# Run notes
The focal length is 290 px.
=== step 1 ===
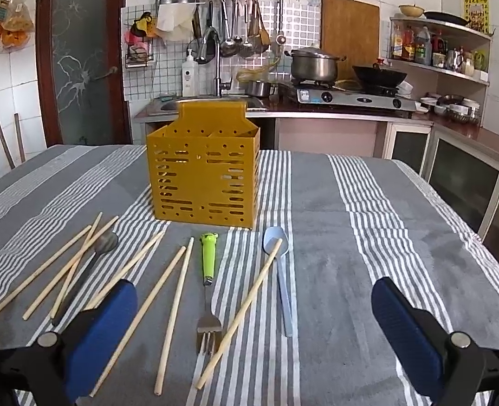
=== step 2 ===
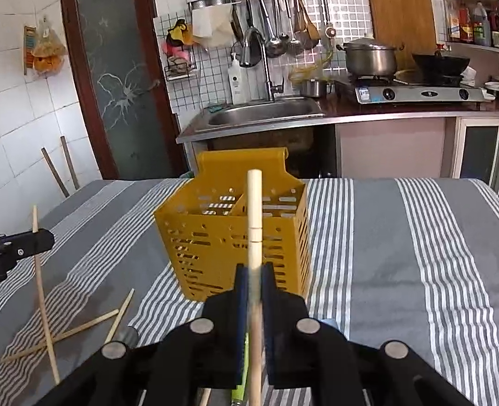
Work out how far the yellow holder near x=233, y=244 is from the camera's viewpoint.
I'd say 27.0 cm.

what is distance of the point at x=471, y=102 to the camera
I'd estimate 98.5 cm.

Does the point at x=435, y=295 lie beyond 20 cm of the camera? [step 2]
Yes

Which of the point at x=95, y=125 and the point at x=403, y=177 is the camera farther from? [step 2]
My answer is the point at x=95, y=125.

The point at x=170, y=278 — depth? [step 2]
Estimated at 37.9 cm.

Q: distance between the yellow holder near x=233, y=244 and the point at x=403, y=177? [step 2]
Looks like 115.3 cm.

